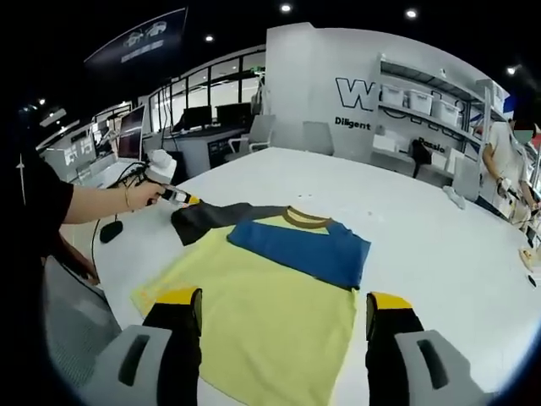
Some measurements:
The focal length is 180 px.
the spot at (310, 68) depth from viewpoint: 75.7in.
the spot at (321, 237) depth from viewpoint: 15.6in.
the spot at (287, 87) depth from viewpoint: 84.9in.
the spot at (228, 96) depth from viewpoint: 124.2in.
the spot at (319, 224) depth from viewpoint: 17.2in.
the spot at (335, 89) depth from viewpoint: 80.3in.
